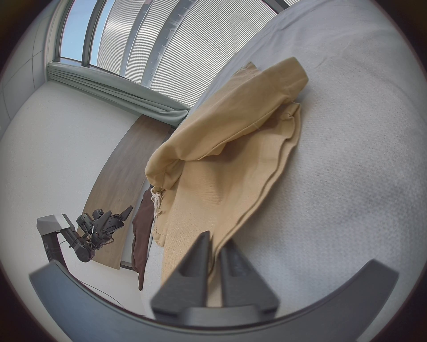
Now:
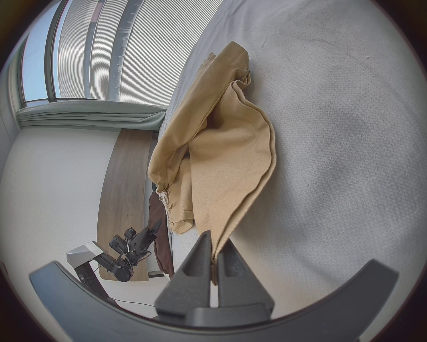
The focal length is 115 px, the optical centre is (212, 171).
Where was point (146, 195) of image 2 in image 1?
[143, 187]
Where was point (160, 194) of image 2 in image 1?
[154, 194]
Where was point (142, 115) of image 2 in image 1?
[165, 108]
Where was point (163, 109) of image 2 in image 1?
[187, 108]
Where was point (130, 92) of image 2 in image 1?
[162, 83]
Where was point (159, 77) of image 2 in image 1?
[192, 75]
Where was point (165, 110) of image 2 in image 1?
[188, 110]
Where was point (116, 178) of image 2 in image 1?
[121, 159]
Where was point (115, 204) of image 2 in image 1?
[112, 185]
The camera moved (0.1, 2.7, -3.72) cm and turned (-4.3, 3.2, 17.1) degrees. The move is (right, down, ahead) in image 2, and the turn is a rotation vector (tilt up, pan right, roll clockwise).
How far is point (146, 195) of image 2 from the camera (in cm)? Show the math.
In image 1: (143, 187)
Lens distortion: too large to triangulate
Estimated depth ≈ 91.6 cm
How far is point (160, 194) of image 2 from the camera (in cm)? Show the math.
In image 1: (154, 194)
Lens distortion: too large to triangulate
Estimated depth ≈ 38.4 cm
